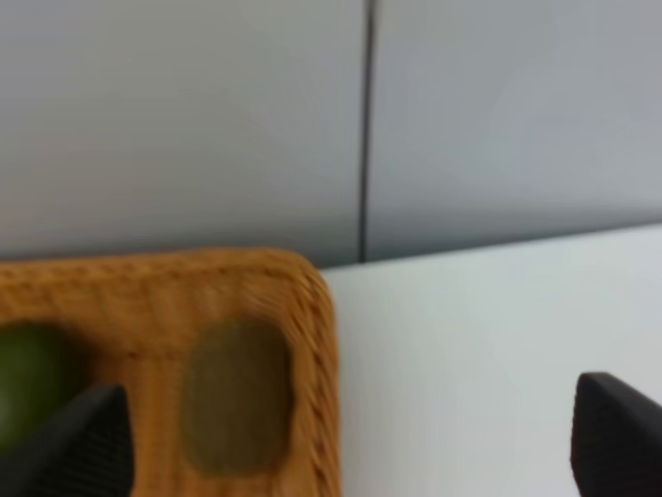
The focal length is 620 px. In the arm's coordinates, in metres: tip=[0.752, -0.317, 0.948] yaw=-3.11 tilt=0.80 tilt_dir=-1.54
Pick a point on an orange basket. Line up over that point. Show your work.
Orange basket: pixel (310, 311)
Spot straight below the gripper: (340, 475)
Offset right in the picture ≈ -0.014 m
Offset up in the picture ≈ 0.076 m
Picture right, in the arm's axes = (cos(yaw), sin(yaw)) = (cos(-3.11), sin(-3.11)) = (-1.000, -0.032)
Picture up, in the arm's axes = (-sin(yaw), cos(yaw)) = (0.032, -1.000)
Move = offset right · picture right + offset up · picture up = -0.014 · (-1.000, -0.032) + 0.076 · (0.032, -1.000) = (0.016, -0.076) m
Goal = tip + move = (0.752, -0.317) + (0.016, -0.076) = (0.768, -0.393) m
Distance to move = √(0.016² + (-0.076)²) = 0.078 m
Lined up before the move (within 0.02 m)? 0.078 ≥ 0.02, so no
